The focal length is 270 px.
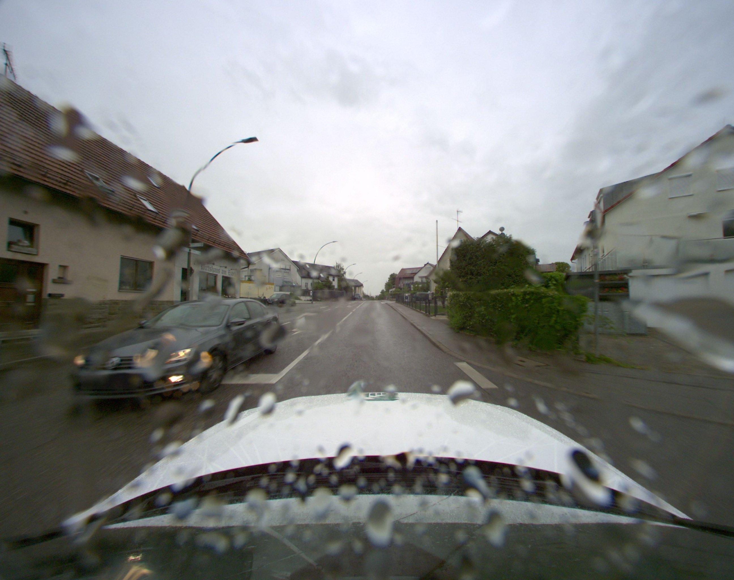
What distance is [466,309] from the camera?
28.5 feet

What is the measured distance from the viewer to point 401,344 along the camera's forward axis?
25.2 ft

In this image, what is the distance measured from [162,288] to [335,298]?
1948 inches

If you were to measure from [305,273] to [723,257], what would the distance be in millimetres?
74046

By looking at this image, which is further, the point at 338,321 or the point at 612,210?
the point at 612,210

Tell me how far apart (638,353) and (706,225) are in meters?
15.1

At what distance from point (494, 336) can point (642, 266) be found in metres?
10.2

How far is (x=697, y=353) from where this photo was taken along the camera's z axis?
249 inches

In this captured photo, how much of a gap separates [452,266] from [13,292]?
15368 mm

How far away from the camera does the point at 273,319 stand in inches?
280

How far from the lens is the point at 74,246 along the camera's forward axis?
10.2m

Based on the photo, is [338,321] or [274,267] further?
[274,267]

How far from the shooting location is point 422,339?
840cm

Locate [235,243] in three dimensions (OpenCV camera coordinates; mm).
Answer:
(-11598, -3737, 23285)

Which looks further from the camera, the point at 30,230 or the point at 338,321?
the point at 338,321

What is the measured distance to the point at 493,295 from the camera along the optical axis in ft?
24.5

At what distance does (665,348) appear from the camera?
6917 mm

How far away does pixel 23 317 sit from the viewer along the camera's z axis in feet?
29.2

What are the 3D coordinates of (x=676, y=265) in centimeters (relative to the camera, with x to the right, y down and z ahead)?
(1253, -92, 1133)

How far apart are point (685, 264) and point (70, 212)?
80.1 feet

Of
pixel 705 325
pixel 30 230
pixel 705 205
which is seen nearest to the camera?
pixel 30 230

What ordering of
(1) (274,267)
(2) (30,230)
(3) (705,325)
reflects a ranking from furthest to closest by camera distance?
1. (1) (274,267)
2. (3) (705,325)
3. (2) (30,230)

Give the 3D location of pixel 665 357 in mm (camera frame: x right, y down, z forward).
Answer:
(6372, 1479, 5963)
